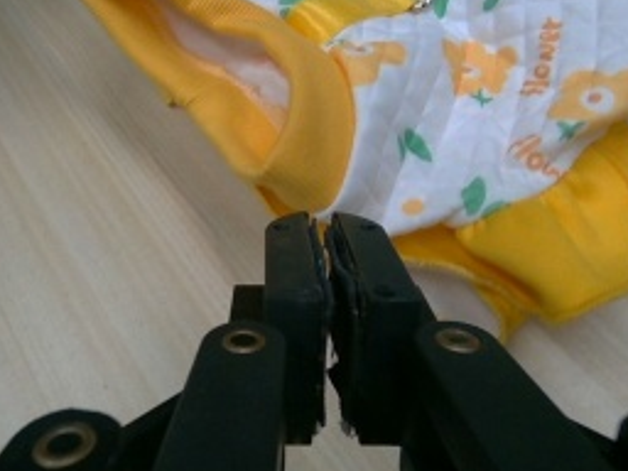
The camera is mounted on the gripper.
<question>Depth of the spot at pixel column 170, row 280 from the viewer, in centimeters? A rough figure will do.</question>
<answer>It's 18 cm away.</answer>
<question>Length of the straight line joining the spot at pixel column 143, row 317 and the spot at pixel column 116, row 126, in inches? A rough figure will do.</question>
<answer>~3 in</answer>
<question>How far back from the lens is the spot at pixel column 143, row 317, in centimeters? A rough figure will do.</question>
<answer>Around 17 cm.</answer>
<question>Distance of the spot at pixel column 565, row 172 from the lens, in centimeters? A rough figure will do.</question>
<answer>That's 17 cm.</answer>
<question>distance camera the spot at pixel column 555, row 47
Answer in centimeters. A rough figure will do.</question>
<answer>18 cm from the camera.</answer>
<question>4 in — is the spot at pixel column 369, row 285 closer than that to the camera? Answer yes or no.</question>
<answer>yes</answer>
